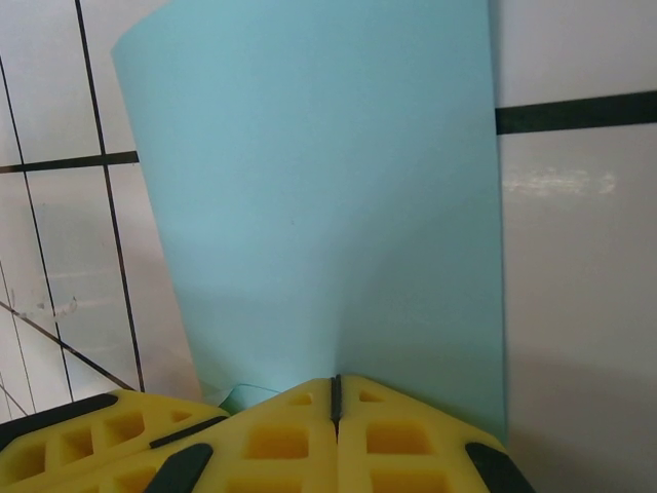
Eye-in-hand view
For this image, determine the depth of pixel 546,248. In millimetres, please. As far as I can tell, pixel 546,248 is 62 millimetres from the camera.
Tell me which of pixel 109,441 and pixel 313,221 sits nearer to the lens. In the comparison between pixel 109,441 and pixel 313,221, the closer to the camera is pixel 313,221.
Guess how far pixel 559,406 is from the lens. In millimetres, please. The range from the camera to pixel 559,406 is 65 millimetres.
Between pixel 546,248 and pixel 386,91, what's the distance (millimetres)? distance from pixel 546,248 to pixel 386,91 is roughly 38 millimetres
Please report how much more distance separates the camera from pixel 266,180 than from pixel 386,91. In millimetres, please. The depth gap between pixel 386,91 and the farther pixel 266,180 is 24 millimetres.
